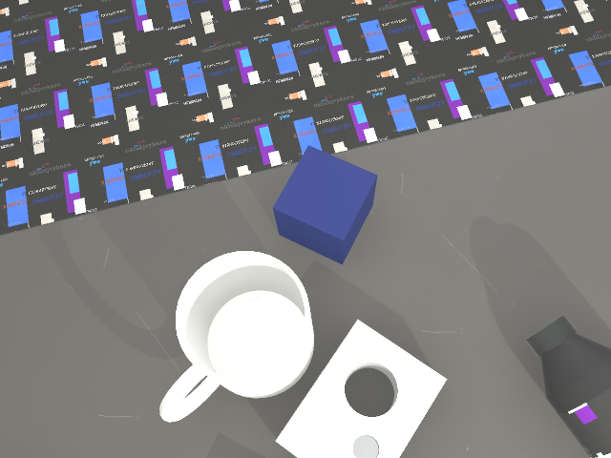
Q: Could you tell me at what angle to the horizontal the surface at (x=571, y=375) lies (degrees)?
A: About 44 degrees.
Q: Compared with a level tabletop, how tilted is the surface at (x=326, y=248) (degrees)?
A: About 90 degrees.
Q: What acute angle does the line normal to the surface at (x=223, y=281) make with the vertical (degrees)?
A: About 90 degrees.
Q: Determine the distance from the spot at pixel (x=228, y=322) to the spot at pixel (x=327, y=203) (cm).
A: About 11.2cm.
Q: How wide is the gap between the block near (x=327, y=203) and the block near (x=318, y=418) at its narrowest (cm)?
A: About 4.7cm.
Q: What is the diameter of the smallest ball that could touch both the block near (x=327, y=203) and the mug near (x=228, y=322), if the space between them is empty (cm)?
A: About 3.8cm.
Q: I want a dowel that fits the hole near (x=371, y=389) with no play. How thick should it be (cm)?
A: About 3.4cm.
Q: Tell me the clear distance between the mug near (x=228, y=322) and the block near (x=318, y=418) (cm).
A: About 1.2cm.
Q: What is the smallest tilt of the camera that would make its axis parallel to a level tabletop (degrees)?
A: About 69 degrees.
